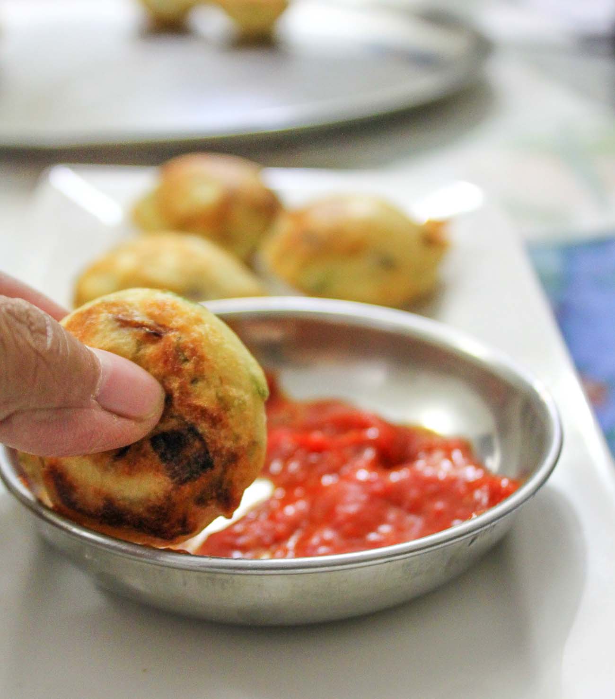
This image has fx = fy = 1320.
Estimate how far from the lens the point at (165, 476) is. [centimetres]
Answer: 21.8
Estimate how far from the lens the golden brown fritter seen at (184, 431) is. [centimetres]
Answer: 21.9
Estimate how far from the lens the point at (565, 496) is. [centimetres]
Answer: 25.6
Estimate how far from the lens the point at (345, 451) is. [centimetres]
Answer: 27.5
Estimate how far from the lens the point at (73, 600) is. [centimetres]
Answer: 23.7
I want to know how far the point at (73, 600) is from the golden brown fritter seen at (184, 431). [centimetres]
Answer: 4.2
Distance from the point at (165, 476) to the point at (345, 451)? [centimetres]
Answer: 6.5
